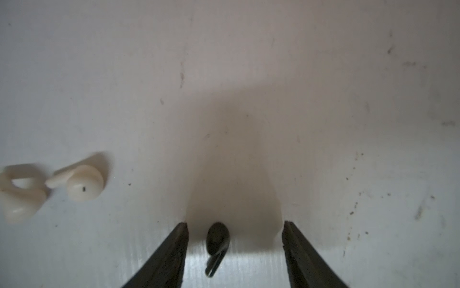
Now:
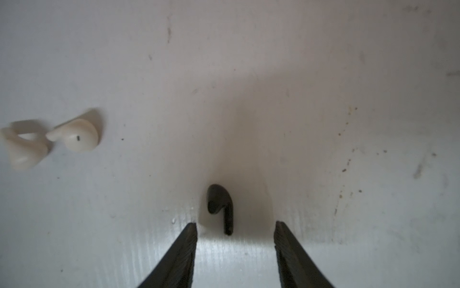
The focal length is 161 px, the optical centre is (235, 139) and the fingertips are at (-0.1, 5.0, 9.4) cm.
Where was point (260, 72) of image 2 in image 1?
[272, 119]
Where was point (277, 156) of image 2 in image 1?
[287, 199]
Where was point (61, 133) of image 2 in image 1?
[63, 181]
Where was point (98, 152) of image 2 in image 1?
[102, 199]
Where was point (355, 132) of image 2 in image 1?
[362, 177]
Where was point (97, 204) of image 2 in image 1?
[99, 253]
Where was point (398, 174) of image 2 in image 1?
[400, 216]
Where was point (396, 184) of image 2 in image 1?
[399, 225]
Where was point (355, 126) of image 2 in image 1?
[361, 170]
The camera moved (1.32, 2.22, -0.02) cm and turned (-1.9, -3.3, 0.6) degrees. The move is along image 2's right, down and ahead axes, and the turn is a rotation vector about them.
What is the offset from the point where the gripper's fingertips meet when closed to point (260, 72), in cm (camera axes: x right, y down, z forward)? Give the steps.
Same point in image 1: (272, 119)
Lens distortion: small, but non-square pixels can throw off triangulation
Depth ≈ 9.7 cm
Right of the camera ≈ 1.5 cm
Down from the camera ≈ -3.8 cm
From the fingertips = (right, down, depth) − fingertips = (1.5, -3.8, 9.7) − (-0.1, 5.0, 9.4) = (1.6, -8.8, 0.3) cm
Would closing now pinch that exact spot? no
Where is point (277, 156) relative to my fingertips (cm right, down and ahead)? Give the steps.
Same point in image 1: (287, 199)
Lens distortion: small, but non-square pixels can throw off triangulation
Depth ≈ 10.1 cm
Right of the camera = (x − centre x) × depth ÷ focal length = (277 − 235) × 10.1 ÷ 161 = 2.6 cm
Down from the camera = (y − centre y) × depth ÷ focal length = (156 − 139) × 10.1 ÷ 161 = 1.1 cm
From the fingertips = (right, down, depth) − fingertips = (2.6, 1.1, 10.1) − (-0.1, 5.0, 9.4) = (2.7, -3.9, 0.7) cm
Would closing now pinch that exact spot? no
